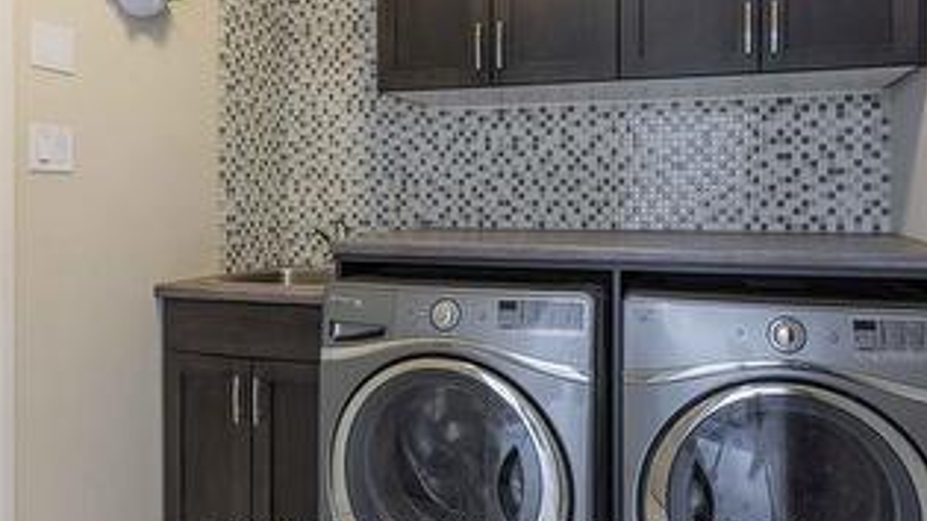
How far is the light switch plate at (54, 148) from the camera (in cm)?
181.3
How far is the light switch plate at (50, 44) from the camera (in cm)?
182.4
